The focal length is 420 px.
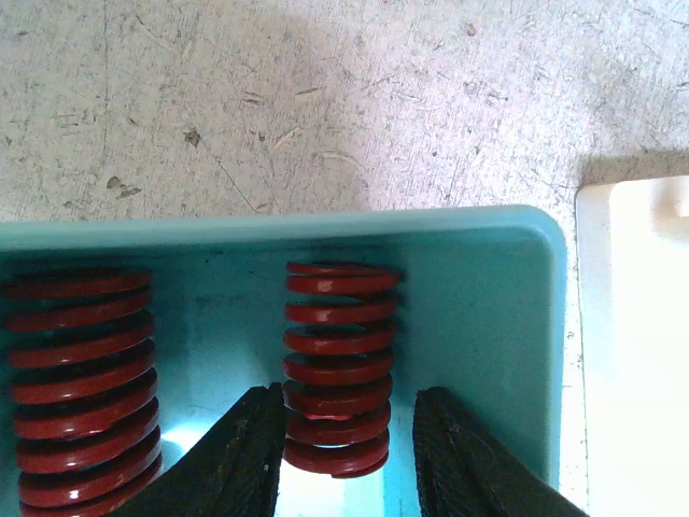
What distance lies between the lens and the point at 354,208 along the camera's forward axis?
13.0 centimetres

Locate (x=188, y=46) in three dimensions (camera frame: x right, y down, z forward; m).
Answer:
(-0.045, -0.060, 0.115)

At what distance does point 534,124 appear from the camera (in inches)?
5.63

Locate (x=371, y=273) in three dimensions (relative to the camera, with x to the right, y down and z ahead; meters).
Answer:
(0.005, 0.002, 0.102)

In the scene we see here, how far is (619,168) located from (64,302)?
0.582 feet

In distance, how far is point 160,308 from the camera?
0.380 ft

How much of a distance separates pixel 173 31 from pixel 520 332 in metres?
0.116

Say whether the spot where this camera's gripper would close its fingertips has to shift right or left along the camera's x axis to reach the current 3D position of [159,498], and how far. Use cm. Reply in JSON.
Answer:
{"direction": "left", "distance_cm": 2.5}

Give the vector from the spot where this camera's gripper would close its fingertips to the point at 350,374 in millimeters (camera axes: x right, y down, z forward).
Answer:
(-1, -8, 3)

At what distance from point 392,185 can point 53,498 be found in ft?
0.375

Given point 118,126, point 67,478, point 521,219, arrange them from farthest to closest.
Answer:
point 118,126 → point 67,478 → point 521,219

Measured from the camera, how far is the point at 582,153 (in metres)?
0.149

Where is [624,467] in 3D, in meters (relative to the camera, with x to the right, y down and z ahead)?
(0.102, 0.076, 0.154)

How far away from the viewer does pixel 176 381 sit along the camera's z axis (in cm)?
11.8

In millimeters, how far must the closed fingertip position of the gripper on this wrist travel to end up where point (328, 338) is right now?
17

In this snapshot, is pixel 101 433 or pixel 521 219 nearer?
pixel 521 219

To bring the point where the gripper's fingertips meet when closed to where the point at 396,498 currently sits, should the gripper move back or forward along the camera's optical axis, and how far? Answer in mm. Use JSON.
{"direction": "forward", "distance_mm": 36}

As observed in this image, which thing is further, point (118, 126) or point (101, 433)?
point (118, 126)

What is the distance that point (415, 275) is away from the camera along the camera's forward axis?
0.106m

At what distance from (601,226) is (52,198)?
0.168 meters

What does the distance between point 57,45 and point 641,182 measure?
0.178 metres

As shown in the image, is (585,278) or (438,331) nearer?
(438,331)

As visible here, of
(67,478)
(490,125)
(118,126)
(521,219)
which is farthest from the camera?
(490,125)

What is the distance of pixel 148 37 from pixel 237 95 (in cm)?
2.7

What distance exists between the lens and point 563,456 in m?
0.159

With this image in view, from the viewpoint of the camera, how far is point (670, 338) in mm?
149

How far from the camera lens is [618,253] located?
14.5cm
